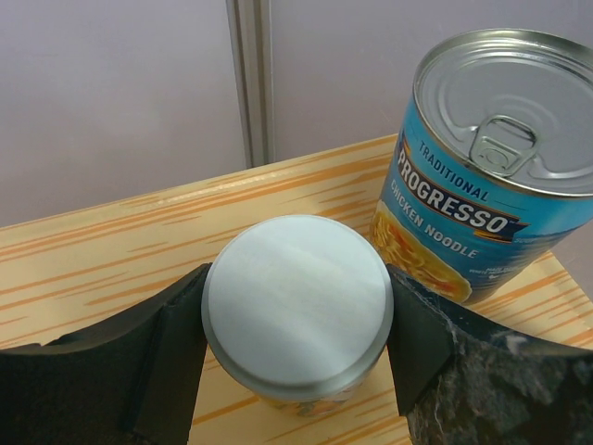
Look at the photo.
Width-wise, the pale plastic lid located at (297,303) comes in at 6.2 centimetres.
